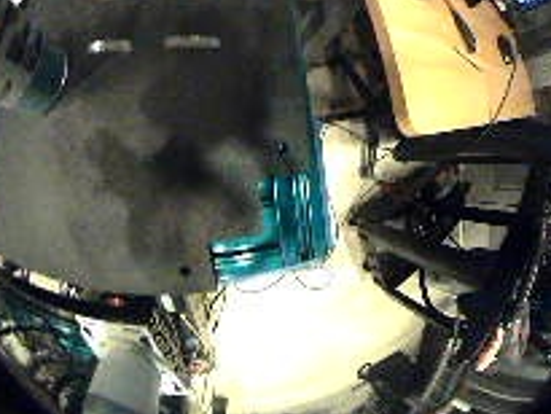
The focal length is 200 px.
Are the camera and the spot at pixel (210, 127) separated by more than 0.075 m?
yes
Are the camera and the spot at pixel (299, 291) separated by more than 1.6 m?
no
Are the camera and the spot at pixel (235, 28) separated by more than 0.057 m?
yes
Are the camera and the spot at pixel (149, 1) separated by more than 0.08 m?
yes
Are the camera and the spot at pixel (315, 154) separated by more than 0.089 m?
yes
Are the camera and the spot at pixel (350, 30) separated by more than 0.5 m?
yes
